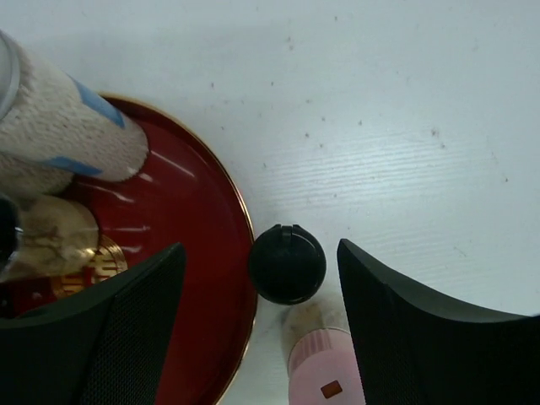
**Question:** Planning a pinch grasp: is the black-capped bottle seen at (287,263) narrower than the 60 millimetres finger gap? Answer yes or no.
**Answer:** Yes.

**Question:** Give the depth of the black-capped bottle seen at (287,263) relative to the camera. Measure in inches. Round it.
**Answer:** Close to 7 inches.

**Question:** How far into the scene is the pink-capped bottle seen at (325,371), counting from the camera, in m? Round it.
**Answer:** That's 0.16 metres.

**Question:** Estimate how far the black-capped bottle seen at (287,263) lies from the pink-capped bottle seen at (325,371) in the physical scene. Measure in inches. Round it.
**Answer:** Looks like 2 inches.

